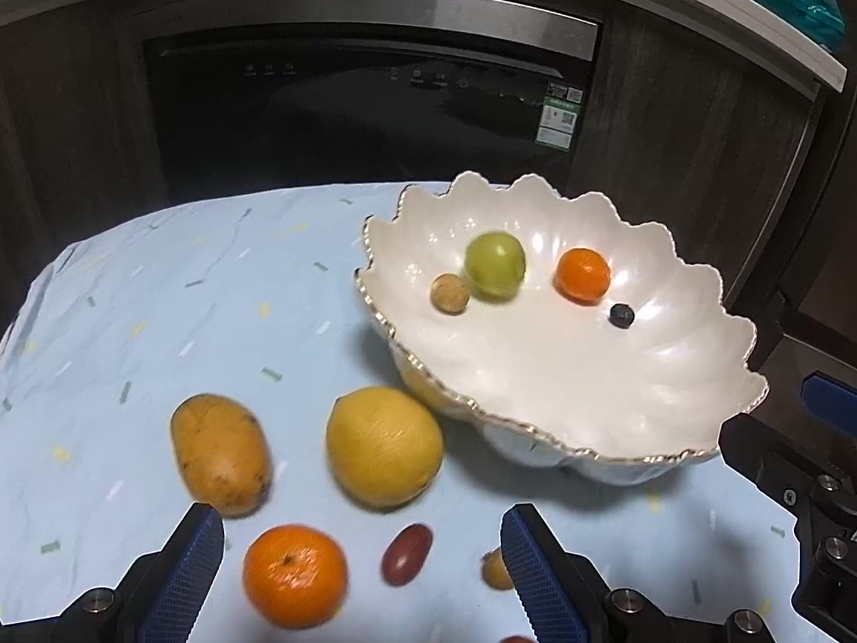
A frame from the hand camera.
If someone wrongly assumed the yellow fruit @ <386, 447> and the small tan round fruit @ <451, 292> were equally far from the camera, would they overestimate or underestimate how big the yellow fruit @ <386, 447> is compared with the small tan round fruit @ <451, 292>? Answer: overestimate
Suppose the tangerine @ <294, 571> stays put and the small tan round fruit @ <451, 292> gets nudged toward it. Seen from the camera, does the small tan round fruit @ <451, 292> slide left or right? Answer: left
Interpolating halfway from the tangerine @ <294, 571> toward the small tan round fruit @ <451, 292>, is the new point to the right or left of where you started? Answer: right
